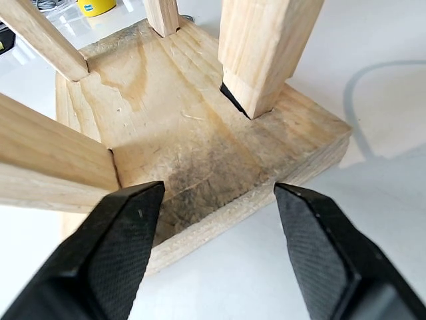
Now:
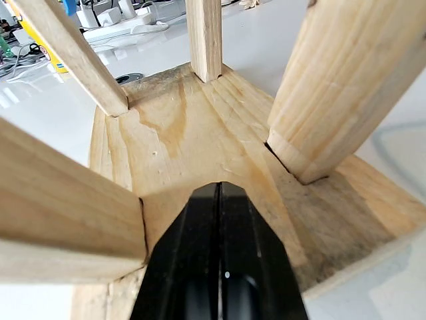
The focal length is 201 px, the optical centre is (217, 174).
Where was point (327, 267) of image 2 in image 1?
moved
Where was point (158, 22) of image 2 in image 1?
out of view
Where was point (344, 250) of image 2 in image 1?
moved
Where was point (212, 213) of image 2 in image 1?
on the gripper
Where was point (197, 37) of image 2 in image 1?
out of view
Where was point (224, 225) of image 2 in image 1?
on the gripper
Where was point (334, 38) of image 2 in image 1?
out of view
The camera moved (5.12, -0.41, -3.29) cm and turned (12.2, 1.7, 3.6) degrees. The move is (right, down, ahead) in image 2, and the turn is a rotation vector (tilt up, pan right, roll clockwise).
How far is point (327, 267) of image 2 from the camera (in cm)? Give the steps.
Match in image 1: it moved, so can't triangulate
Estimated depth ≈ 7.8 cm
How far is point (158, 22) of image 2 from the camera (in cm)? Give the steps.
Match in image 1: out of view, so can't triangulate
Estimated depth ≈ 52.7 cm
